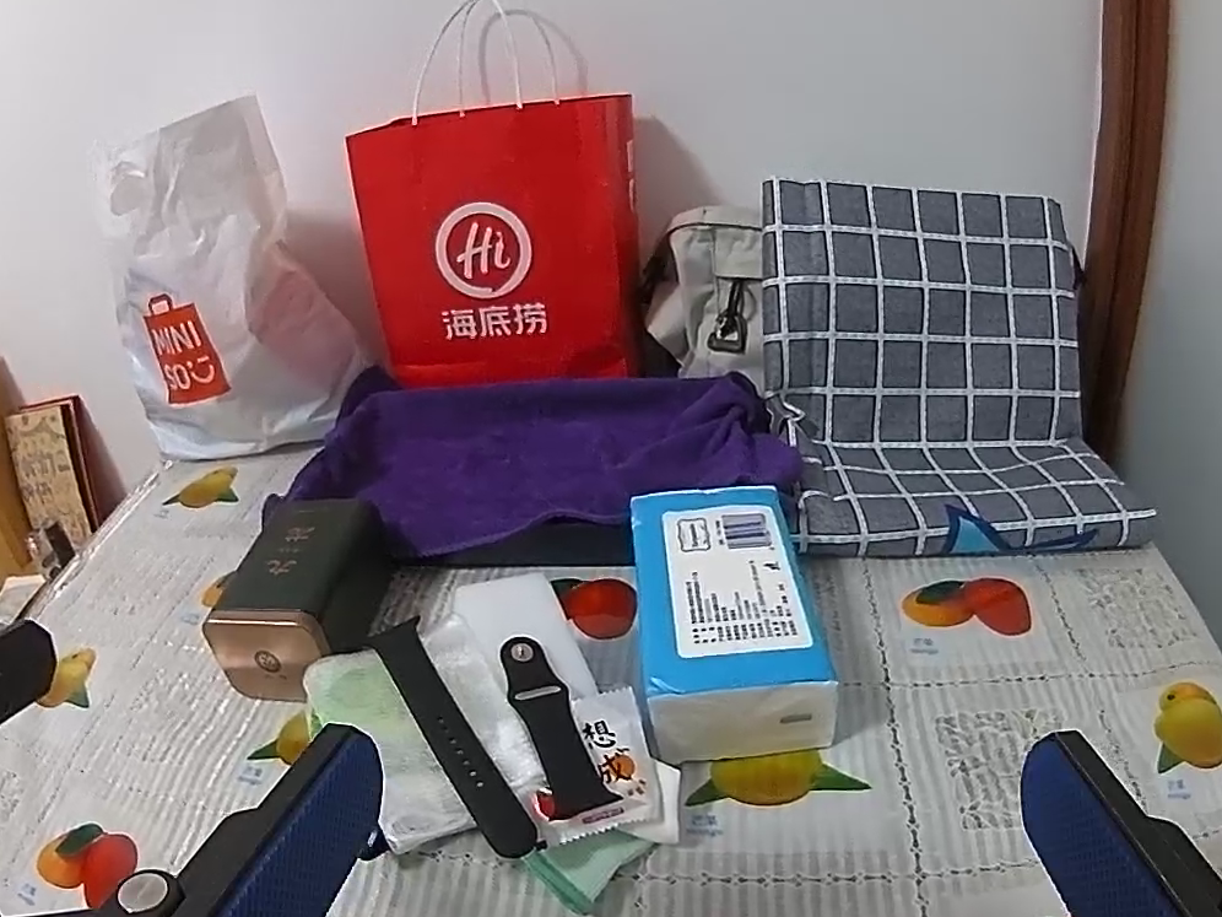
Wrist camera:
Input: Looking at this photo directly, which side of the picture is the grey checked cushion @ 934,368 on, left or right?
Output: Right
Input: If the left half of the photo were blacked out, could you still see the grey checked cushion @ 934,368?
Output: Yes
